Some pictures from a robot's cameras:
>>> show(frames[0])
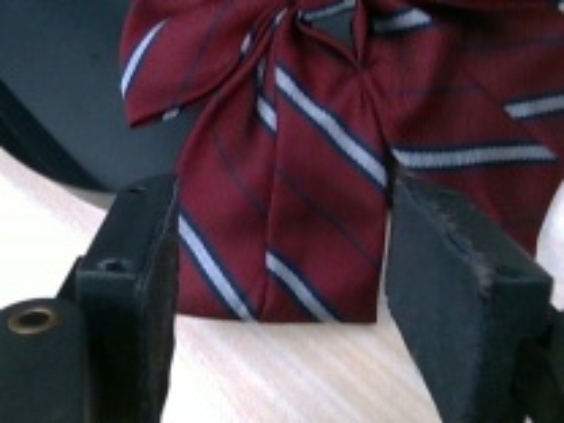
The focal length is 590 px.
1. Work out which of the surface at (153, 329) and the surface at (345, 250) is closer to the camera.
The surface at (153, 329)
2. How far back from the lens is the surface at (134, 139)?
Around 20.2 cm
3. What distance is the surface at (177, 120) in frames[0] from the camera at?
Around 20.1 cm
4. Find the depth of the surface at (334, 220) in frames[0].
Around 16.3 cm
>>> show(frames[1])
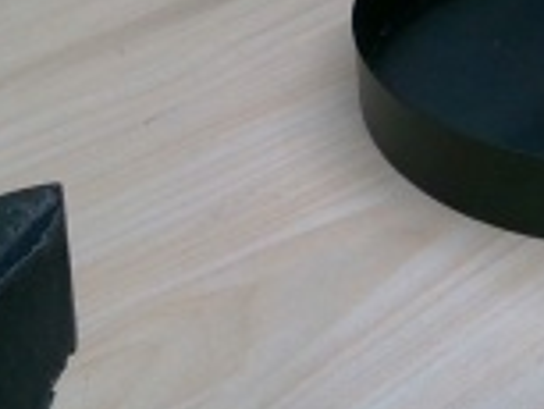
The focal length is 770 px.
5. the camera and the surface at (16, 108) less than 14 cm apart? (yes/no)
No
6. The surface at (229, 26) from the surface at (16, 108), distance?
Around 9.1 cm
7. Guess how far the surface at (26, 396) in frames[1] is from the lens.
Around 8.4 cm
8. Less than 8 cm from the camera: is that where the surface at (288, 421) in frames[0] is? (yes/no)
No
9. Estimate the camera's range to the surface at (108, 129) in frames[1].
Around 28.5 cm
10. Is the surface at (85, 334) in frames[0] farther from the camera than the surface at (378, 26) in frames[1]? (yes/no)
No
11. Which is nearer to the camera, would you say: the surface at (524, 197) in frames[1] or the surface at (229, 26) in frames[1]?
The surface at (524, 197) in frames[1]
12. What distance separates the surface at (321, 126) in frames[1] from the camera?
Around 26.6 cm
